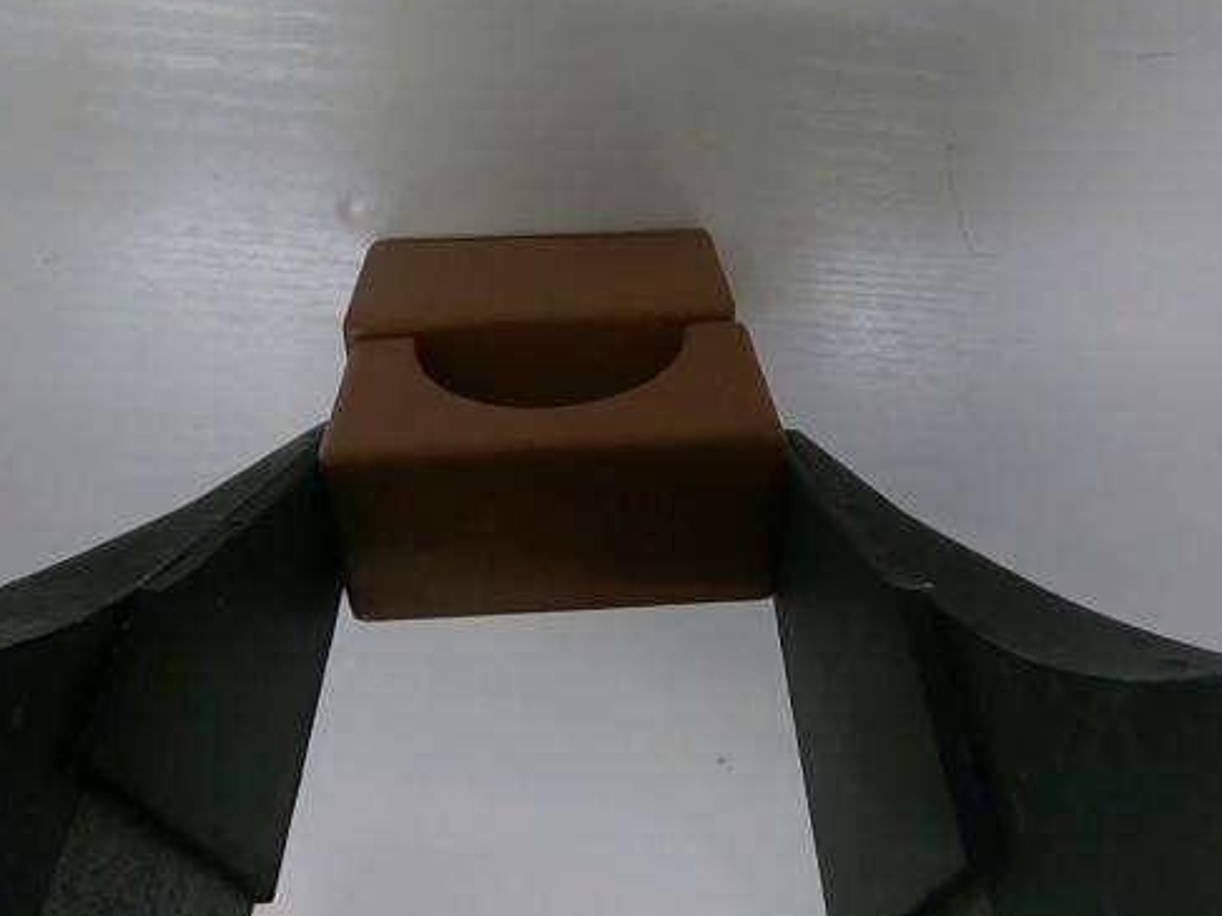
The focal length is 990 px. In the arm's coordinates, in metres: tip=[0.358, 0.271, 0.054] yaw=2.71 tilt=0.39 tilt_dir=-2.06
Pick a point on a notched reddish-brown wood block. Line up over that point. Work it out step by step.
Notched reddish-brown wood block: at (555, 437)
Spot straight below the gripper: (558, 450)
Offset right in the image ≈ 0.000 m
Offset up in the image ≈ 0.014 m
Image right, in the arm's axes = (cos(yaw), sin(yaw)) = (cos(2.71), sin(2.71)) = (-0.908, 0.418)
Image up, in the arm's axes = (-sin(yaw), cos(yaw)) = (-0.418, -0.908)
Move = offset right * image right + offset up * image up = 0.000 * (-0.908, 0.418) + 0.014 * (-0.418, -0.908) = (-0.006, -0.013) m
Goal = tip + move = (0.358, 0.271) + (-0.006, -0.013) = (0.352, 0.258) m
Length of the move = sqrt((-0.006)^2 + (-0.013)^2) = 0.014 m
Lined up before the move (within 0.02 m)? 0.014 < 0.02, so yes
